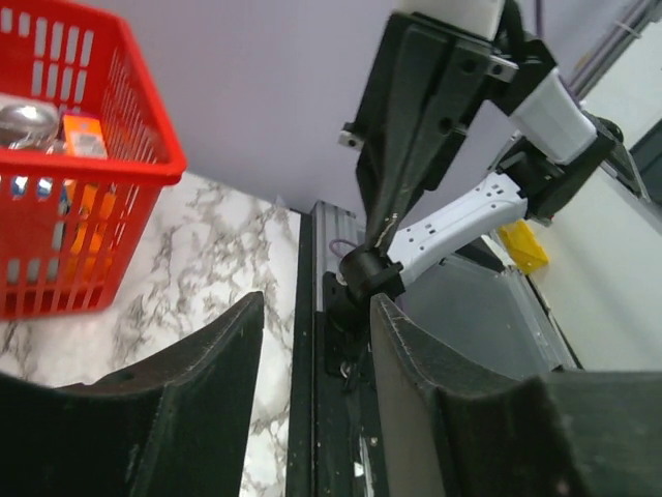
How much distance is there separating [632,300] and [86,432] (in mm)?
2711

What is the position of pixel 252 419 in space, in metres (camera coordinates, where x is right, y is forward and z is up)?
(-0.093, 0.461, -0.190)

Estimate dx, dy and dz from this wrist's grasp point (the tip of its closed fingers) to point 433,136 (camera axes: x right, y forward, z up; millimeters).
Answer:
(64, 82, 86)

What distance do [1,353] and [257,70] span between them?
523mm

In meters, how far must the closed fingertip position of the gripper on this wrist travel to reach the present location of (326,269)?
0.559

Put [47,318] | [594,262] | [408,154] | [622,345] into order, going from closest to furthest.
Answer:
1. [408,154]
2. [47,318]
3. [622,345]
4. [594,262]

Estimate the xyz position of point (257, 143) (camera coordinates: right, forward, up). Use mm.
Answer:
(-142, 749, 204)

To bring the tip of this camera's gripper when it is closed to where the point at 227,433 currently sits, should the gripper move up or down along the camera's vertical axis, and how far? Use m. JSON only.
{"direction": "down", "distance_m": 0.026}

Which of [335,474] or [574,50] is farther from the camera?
[574,50]

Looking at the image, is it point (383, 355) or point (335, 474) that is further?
point (335, 474)

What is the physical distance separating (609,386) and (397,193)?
0.676ft

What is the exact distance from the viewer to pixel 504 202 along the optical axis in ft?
1.731

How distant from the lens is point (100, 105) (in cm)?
53.6

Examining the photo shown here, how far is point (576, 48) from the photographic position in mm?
649

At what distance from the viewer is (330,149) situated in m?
0.767

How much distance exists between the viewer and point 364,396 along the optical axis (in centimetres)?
55.2

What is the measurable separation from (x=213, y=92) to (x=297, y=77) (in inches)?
5.71

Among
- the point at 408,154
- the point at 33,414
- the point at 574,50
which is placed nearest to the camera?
the point at 33,414

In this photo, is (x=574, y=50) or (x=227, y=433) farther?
(x=574, y=50)

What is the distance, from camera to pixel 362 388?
0.559 metres

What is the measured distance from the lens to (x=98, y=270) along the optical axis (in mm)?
404

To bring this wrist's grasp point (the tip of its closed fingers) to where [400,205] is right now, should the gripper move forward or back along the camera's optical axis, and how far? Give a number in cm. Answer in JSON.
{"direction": "forward", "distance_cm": 8.5}

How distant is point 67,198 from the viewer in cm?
32.6

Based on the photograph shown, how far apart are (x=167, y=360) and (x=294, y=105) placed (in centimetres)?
68.2

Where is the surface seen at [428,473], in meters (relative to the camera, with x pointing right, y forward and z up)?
(0.016, 0.067, -0.037)

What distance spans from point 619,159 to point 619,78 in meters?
2.375

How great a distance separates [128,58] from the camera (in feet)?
1.467
